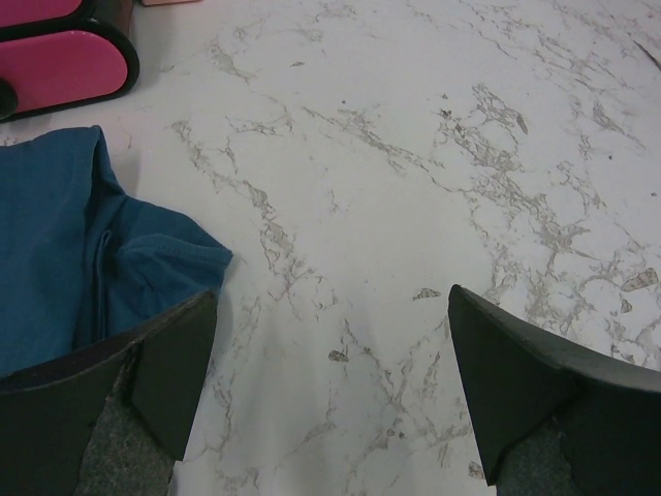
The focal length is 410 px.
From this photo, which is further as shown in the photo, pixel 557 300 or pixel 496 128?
pixel 496 128

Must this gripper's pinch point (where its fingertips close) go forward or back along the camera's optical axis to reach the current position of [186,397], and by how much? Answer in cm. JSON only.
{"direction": "back", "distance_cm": 3.1}

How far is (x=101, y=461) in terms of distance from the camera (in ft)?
0.250

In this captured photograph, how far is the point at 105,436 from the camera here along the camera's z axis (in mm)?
77

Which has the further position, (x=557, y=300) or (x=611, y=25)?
(x=611, y=25)

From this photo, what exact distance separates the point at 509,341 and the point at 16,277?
0.725ft

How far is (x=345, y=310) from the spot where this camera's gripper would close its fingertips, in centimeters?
8.1

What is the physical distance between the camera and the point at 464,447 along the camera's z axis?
192mm

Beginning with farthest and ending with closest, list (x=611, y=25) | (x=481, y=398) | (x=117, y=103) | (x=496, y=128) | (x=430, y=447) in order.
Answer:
(x=611, y=25), (x=117, y=103), (x=496, y=128), (x=430, y=447), (x=481, y=398)

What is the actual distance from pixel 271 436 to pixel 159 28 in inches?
14.41

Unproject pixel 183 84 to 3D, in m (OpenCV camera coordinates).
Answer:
(-0.125, -0.136, 0.330)

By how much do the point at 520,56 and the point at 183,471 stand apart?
38.4 cm

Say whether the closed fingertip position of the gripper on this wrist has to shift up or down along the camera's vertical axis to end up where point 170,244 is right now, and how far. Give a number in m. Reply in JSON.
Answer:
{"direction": "up", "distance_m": 0.021}

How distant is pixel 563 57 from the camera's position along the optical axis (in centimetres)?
34.0

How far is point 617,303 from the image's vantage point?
22.7cm

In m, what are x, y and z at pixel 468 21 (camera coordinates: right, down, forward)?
(0.121, -0.210, 0.369)

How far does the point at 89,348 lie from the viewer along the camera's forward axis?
92mm

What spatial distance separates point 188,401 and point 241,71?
29.3cm

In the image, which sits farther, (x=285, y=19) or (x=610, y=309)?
(x=285, y=19)

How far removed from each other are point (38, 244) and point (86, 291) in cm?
3.2

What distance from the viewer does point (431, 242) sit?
0.250 m

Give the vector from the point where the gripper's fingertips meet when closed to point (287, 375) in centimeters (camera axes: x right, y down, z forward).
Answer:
(-2.4, 4.7, 6.2)

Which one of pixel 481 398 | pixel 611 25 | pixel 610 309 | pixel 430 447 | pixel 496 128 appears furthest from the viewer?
pixel 611 25

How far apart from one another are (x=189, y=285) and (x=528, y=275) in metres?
0.190

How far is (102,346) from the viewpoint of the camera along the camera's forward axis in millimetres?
93

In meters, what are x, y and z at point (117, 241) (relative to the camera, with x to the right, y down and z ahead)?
(-0.129, -0.005, 0.237)

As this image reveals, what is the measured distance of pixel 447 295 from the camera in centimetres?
23.2
